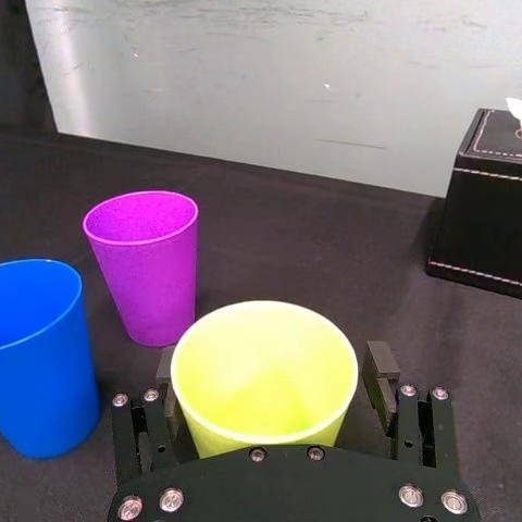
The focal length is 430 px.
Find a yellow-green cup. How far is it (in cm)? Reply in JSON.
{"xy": [263, 370], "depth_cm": 18.5}
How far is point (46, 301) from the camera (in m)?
0.211
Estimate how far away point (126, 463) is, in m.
0.141
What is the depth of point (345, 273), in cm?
32.9
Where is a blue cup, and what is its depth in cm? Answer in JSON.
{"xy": [5, 331], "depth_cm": 21.0}
